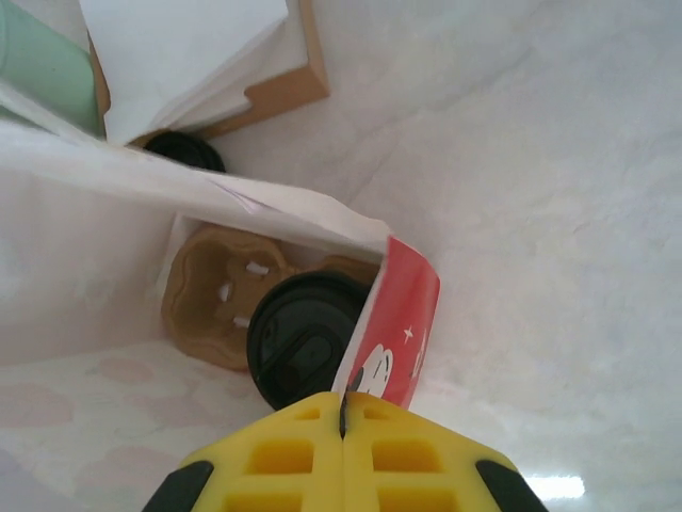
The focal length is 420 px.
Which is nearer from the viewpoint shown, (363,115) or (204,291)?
(204,291)

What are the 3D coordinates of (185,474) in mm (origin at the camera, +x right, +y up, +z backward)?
(-22, -31, -60)

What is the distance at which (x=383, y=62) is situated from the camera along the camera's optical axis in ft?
1.215

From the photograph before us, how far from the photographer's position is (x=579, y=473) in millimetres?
301

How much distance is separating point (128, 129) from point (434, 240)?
28.2 centimetres

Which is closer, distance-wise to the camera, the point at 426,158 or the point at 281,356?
the point at 281,356

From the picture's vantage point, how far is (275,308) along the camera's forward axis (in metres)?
0.236

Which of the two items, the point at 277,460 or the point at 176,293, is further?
the point at 176,293

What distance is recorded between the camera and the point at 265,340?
0.236 metres

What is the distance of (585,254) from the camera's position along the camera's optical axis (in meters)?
0.313

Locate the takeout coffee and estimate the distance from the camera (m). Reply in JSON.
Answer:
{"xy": [304, 339], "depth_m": 0.227}

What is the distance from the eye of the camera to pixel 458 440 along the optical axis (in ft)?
0.225

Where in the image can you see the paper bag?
(403, 321)

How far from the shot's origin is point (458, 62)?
1.153 feet

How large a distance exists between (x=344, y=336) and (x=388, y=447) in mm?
148

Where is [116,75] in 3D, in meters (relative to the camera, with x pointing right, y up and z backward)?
(-0.208, 0.173, -0.394)

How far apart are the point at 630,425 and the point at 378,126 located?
0.299m

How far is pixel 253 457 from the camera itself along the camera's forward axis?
0.223ft

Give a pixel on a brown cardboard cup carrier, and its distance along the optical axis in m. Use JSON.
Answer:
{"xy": [213, 287], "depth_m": 0.335}

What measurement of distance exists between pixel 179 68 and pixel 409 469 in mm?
392

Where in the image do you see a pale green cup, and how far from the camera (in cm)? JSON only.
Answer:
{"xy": [37, 64], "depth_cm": 33.7}
